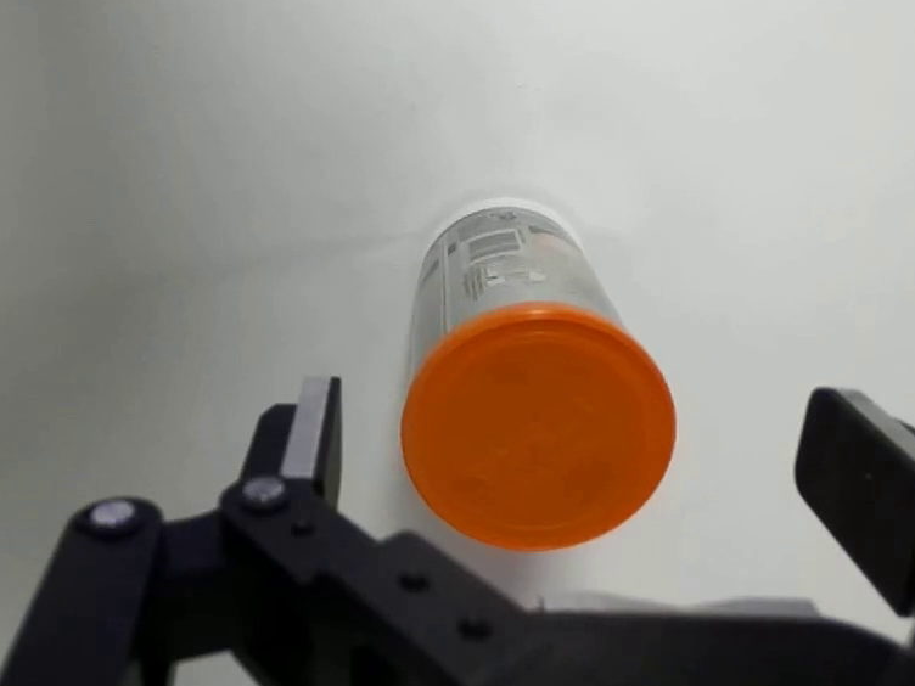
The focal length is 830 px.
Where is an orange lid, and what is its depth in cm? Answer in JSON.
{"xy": [537, 423], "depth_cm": 23.7}
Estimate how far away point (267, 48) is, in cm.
32.7
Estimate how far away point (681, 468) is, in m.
0.382
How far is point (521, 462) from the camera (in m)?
0.242
